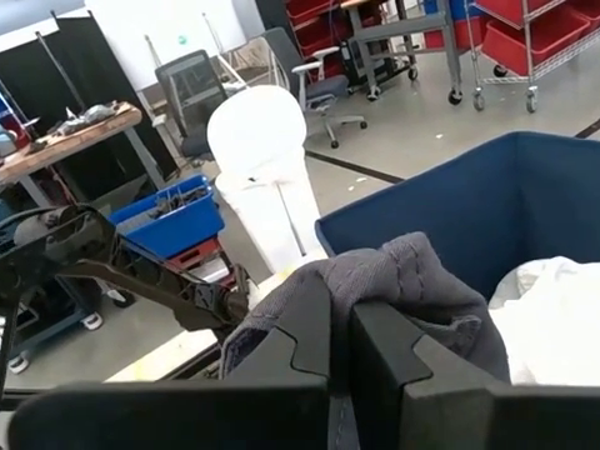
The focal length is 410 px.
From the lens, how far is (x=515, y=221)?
47.0cm

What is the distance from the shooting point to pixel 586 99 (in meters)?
2.556

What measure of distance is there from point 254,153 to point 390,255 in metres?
1.627

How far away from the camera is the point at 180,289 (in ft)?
1.852

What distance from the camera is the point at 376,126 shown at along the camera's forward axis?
346.9cm

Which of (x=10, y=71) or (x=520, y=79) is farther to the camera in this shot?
(x=10, y=71)

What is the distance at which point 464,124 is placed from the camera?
9.488 feet

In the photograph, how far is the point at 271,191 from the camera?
1.856 meters

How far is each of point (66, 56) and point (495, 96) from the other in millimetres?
3595

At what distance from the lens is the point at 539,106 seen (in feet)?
8.881

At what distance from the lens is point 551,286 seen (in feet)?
1.256

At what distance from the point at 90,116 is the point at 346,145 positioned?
1939 mm

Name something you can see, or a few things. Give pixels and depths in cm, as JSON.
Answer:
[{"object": "bin", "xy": [548, 176], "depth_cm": 42.5}]

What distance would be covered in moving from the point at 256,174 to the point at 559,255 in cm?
143.1

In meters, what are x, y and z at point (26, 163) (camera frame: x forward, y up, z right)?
(2.062, 0.319, -1.409)

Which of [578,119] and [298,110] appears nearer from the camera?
[298,110]

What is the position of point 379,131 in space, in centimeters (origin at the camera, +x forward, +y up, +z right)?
(336.5, 77.3, 65.7)
